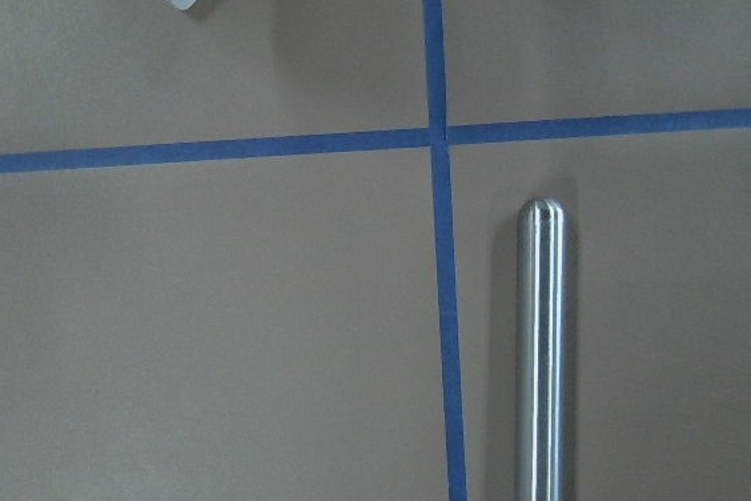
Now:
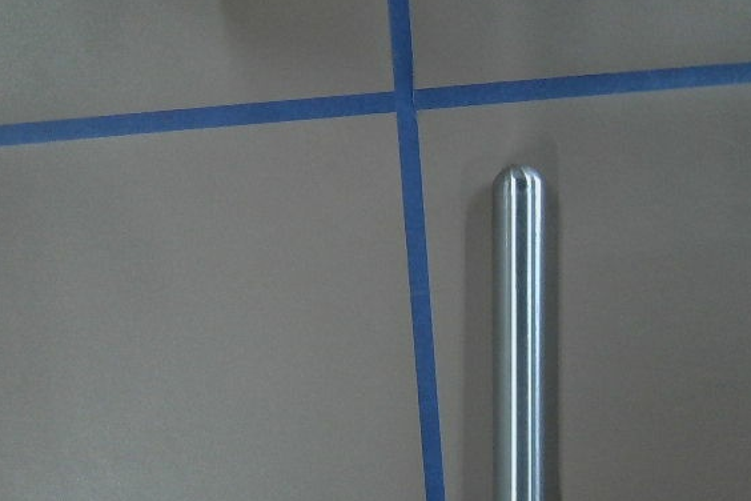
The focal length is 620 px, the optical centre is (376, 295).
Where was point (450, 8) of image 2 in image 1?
[481, 54]
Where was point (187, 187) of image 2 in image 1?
[235, 211]
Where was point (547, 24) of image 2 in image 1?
[570, 70]
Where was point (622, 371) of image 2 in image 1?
[635, 390]
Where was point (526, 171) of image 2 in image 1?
[549, 202]
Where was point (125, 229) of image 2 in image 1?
[177, 249]
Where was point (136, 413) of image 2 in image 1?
[180, 421]
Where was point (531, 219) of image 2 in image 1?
[554, 247]
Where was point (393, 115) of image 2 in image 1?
[427, 149]
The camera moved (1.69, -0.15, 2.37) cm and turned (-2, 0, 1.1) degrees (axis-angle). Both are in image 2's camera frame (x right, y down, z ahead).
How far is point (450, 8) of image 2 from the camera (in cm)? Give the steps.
In image 1: (481, 54)
Lens distortion: small
With the camera's turn undone = (481, 54) rotated by (2, 0, -1.1) degrees = (478, 27)
Disparity in x = 478 - 450 = 28 px
Pixels from centre = 478 - 376 = 102 px
Depth = (focal length · move right - pixels from centre · move ahead) / disparity = (620 · 1.69 - 102 · 2.37) / 28 = (1047.8 - 241.74) / 28 = 806.06 / 28 = 28.8 cm
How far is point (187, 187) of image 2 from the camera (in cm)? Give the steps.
In image 1: (235, 211)
Lens distortion: small
With the camera's turn undone = (235, 211) rotated by (2, 0, -1.1) degrees = (232, 192)
Disparity in x = 232 - 187 = 45 px
Pixels from centre = 232 - 376 = -144 px
Depth = (focal length · move right - pixels from centre · move ahead) / disparity = (620 · 1.69 - (-144) · 2.37) / 45 = (1047.8 - (-341.28)) / 45 = 1389.08 / 45 = 30.9 cm
